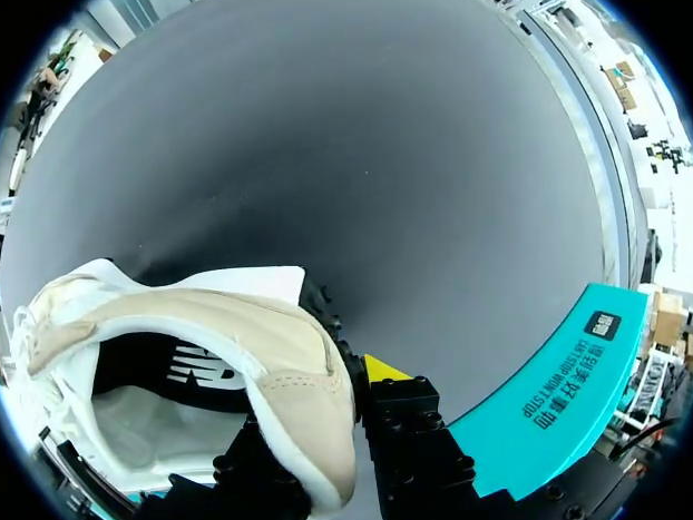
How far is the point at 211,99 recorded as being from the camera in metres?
0.14

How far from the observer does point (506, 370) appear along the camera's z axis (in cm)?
20.7

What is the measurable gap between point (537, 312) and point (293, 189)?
0.968 feet

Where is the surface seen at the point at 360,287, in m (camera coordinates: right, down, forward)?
(0.010, 0.020, 0.171)

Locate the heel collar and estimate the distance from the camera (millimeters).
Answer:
(308, 383), 65 millimeters

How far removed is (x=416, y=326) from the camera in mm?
181

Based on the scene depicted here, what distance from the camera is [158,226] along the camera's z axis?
14.2 cm

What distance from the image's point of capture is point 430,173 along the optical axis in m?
0.18

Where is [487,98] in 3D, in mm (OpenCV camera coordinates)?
(160, -185, 184)

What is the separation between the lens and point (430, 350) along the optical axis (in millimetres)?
185

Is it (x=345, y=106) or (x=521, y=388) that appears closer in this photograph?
(x=345, y=106)

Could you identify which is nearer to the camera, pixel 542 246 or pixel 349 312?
pixel 349 312

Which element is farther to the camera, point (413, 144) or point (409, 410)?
point (413, 144)

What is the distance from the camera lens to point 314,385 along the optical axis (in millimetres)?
66

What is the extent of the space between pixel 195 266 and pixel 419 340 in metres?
0.19

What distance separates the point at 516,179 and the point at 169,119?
343mm

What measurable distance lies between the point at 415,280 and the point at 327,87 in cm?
17.5

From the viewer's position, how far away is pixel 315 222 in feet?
0.54
